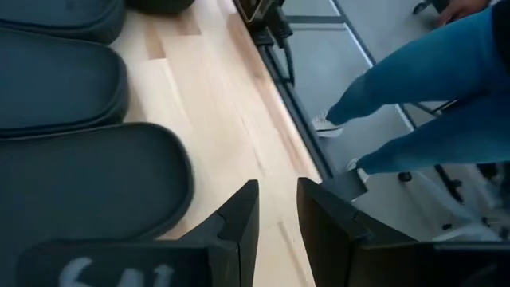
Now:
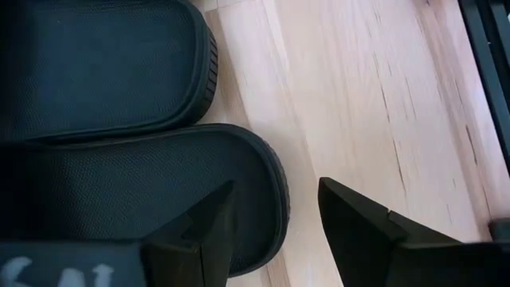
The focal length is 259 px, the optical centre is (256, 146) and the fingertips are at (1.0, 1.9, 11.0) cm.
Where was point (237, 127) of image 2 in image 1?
[157, 125]
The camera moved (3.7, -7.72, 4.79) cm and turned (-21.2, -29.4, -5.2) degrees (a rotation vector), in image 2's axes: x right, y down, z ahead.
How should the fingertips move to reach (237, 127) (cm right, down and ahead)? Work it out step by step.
Same point in image 1: (157, 125)
Lens distortion: small
With the camera's turn undone = (157, 125) rotated by (21.2, 29.4, 5.2) degrees = (300, 20)
Disparity in y = 20 - 127 = -107 px
Pixels from centre = 20 - 146 = -126 px
Depth = (focal length × move down - pixels from centre × move ahead) / disparity = (259 × (-7.72) - (-126) × 4.79) / (-107) = (-1999.48 - (-603.54)) / (-107) = -1395.94 / (-107) = 13.0 cm
Right of the camera = (x - centre x) × depth / focal length = (237 - 256) × 13.0 / 259 = -1.0 cm
Down from the camera = (y - centre y) × depth / focal length = (127 - 146) × 13.0 / 259 = -1.0 cm
From the fingertips = (right, down, depth) - fingertips = (-1.0, -1.0, 13.0) - (1.0, 1.9, 11.0) = (-2.0, -2.9, 2.0) cm
If I closed now, would that point be between the fingertips? no
